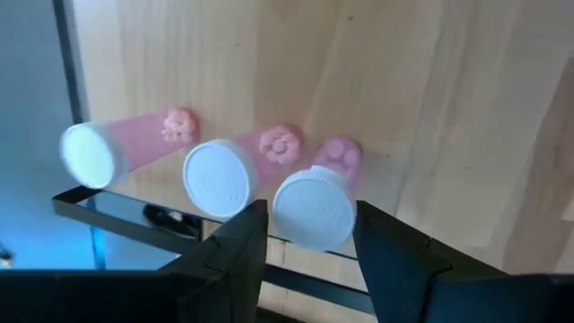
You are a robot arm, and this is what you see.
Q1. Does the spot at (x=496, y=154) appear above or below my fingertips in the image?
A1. above

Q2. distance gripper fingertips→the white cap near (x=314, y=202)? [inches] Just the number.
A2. 0.9

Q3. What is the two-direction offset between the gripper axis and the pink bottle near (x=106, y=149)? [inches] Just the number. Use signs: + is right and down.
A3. (-3.1, -0.9)

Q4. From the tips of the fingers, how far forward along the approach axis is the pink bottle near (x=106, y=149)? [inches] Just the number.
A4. 0.3

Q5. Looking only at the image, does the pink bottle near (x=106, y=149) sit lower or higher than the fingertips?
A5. higher

